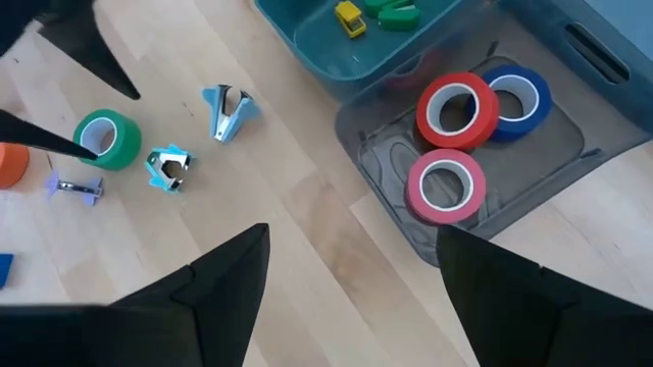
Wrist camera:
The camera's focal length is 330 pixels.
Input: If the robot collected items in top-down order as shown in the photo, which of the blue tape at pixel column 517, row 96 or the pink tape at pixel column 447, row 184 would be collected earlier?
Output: the blue tape
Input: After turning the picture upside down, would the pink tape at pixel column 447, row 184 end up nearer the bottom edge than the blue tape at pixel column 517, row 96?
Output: no
